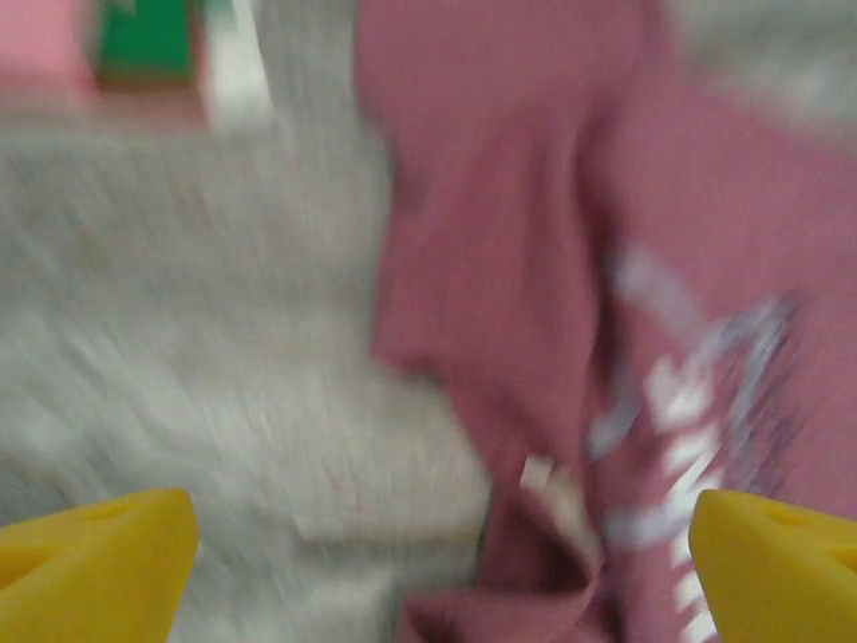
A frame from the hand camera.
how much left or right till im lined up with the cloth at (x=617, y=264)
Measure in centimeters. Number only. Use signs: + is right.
8.9
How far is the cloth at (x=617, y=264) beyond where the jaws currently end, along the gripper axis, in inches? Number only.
7.3
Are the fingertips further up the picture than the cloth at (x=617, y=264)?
no
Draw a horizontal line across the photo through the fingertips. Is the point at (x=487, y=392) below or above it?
above
